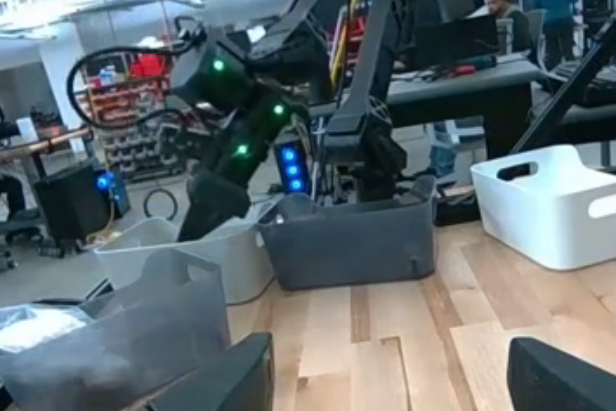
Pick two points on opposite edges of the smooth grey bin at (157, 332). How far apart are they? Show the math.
True size ~ 16.2 cm
Opposite edges: (11, 394), (221, 290)
Size in pixels = sqrt((221 - 11)**2 + (394 - 290)**2) = 234 px
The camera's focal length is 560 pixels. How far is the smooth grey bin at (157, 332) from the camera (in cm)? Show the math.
Distance = focal length * true size / size in pixels = 560 * 16.2 / 234 = 38.8 cm
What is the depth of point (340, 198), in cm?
60.3
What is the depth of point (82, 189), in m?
3.406
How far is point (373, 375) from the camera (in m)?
0.360
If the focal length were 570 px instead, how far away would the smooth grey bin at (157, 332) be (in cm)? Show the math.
Distance = focal length * true size / size in pixels = 570 * 16.2 / 234 = 39.5 cm
